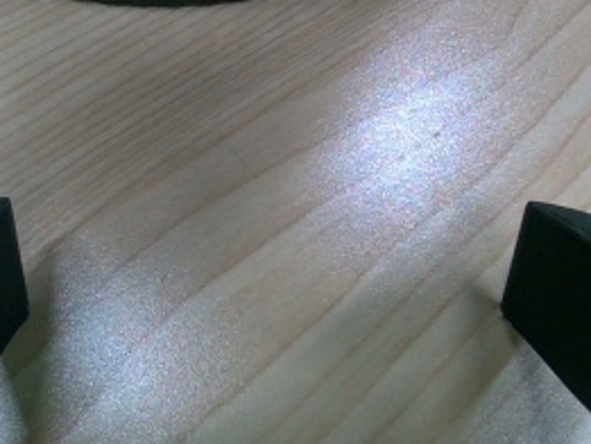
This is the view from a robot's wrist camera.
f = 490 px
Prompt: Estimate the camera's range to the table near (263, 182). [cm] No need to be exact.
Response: Approx. 11cm

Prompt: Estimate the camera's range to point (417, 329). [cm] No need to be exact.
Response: Approx. 10cm

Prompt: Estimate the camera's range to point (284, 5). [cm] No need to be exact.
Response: Approx. 13cm

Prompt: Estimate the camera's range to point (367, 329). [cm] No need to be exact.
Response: Approx. 10cm

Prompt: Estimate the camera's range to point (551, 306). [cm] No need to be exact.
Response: Approx. 8cm

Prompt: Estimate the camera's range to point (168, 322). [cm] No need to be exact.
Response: Approx. 9cm

